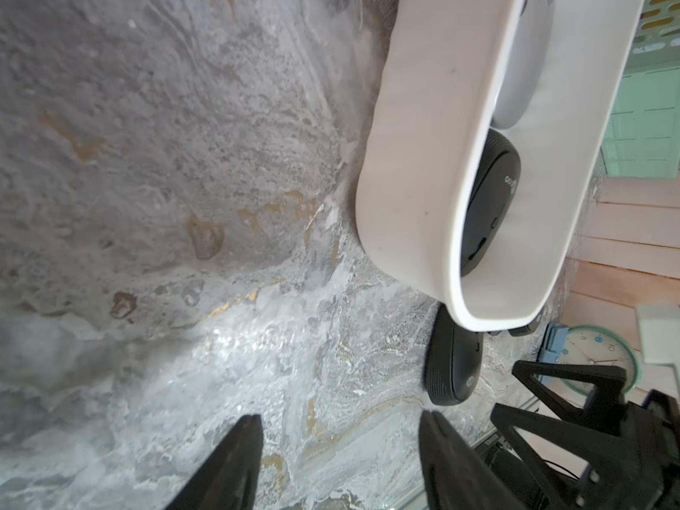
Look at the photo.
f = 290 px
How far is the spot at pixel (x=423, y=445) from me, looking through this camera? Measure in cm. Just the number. 9.0
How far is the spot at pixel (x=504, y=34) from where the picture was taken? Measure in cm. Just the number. 8.5
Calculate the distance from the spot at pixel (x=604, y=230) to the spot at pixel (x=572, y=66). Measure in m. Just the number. 0.537
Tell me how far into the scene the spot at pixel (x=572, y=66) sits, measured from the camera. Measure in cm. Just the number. 19.6
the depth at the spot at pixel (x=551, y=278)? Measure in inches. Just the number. 7.5
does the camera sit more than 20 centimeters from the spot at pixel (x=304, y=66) No.
